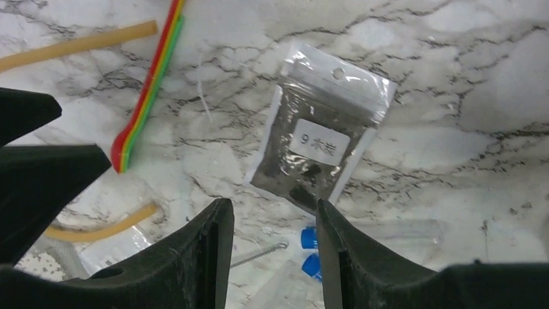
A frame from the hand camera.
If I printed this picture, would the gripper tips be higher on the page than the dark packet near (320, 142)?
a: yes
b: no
b
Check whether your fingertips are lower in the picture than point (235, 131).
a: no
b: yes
b
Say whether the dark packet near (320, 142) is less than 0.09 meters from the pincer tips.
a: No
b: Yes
b
